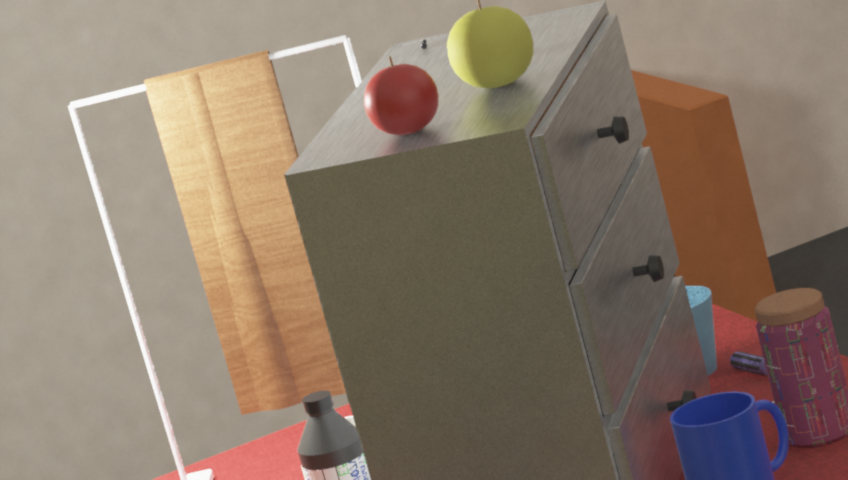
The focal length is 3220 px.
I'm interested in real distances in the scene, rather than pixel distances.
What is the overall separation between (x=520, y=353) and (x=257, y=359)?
22.16 inches

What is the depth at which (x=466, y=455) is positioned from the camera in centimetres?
305.4

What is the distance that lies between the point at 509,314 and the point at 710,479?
271 mm

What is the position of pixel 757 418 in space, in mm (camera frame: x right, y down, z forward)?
(321, 172, 3103)

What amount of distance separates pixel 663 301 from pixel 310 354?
40.3 cm

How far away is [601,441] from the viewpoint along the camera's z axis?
9.906 ft

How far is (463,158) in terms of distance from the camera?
2957mm

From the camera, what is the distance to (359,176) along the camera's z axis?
2.985m

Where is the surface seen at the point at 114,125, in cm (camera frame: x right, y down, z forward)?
(-59.2, -21.9, 615.9)

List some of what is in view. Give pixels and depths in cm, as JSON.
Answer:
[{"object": "jar", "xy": [804, 366], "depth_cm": 321.8}, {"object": "bottle", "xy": [329, 443], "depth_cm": 326.6}]

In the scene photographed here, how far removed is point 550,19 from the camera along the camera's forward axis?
3340 mm

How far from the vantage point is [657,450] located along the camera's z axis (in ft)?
10.371

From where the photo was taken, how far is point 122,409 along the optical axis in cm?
626.0

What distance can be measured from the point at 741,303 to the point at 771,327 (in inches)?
117.52

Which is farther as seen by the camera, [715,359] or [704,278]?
[704,278]

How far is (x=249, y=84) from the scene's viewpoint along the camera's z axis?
3419 millimetres

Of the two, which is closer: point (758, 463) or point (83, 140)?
point (758, 463)
